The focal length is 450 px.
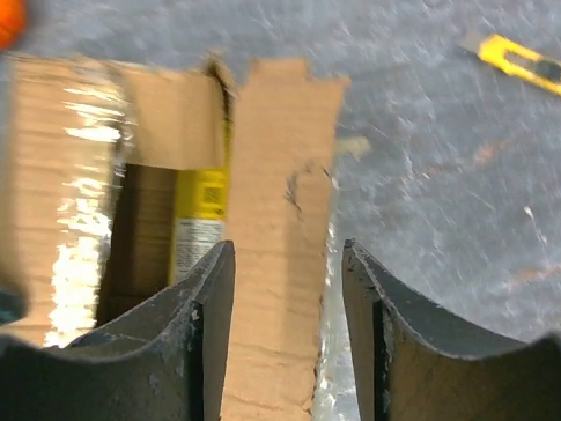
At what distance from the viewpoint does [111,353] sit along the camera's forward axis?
6.6 cm

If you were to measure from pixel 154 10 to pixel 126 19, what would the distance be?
24 mm

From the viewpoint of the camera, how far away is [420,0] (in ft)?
1.189

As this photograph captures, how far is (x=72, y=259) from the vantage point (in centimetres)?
22.6

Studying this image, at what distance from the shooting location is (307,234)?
0.208m

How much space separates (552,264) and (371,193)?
151 millimetres

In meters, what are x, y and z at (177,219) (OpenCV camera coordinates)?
(-0.072, 0.006, 0.320)

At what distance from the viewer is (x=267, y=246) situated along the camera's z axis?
0.214m

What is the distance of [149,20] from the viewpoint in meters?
0.371

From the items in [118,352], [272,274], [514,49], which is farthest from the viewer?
[514,49]

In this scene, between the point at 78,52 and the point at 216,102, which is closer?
the point at 216,102

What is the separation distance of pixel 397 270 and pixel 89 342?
11.94 inches

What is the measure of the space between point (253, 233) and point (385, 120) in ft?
0.626

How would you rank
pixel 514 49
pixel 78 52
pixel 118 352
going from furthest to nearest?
pixel 78 52 > pixel 514 49 > pixel 118 352

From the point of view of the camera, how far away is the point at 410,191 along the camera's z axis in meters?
0.354

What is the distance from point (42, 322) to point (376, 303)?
19.2cm

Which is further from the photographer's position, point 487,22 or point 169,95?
point 487,22

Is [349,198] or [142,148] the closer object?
[142,148]

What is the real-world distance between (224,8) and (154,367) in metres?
0.361

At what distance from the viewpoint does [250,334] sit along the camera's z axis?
0.217m

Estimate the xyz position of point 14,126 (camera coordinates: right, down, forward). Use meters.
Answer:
(-0.135, -0.043, 0.231)

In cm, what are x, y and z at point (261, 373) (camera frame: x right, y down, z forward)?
(-0.9, 7.7, 21.6)

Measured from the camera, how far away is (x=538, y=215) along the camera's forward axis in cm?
34.8
